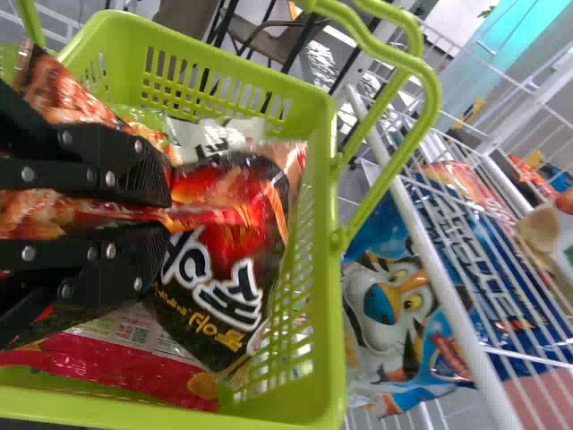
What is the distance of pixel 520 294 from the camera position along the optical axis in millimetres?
367

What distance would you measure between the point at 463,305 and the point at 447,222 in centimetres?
10.2

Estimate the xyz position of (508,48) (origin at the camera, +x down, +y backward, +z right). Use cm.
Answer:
(-91.8, -194.9, 121.3)

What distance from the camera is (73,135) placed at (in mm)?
113

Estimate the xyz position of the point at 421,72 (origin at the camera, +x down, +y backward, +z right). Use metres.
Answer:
(-0.072, -0.180, 0.067)

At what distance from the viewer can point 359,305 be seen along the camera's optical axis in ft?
1.459

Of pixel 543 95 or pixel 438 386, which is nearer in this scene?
pixel 438 386

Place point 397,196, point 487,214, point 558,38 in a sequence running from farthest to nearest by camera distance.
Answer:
point 558,38, point 487,214, point 397,196

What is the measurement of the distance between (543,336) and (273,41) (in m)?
2.050

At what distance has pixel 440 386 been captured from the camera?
1.220 feet

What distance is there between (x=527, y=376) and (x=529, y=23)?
219.2cm

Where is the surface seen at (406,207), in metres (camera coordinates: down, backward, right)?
(-0.004, -0.277, 0.091)

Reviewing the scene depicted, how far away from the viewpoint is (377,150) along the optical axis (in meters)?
0.339

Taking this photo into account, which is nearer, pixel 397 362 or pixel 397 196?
pixel 397 196

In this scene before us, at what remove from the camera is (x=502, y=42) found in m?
1.951

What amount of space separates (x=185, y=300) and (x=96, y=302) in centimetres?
8.9

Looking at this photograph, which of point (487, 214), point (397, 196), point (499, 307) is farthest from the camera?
point (487, 214)

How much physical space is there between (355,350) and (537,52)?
212.9 cm

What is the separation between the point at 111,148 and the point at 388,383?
0.390m

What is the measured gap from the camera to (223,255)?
0.207 meters

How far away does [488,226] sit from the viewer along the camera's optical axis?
0.406 m

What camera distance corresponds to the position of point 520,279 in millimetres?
378

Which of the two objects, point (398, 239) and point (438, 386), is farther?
point (398, 239)
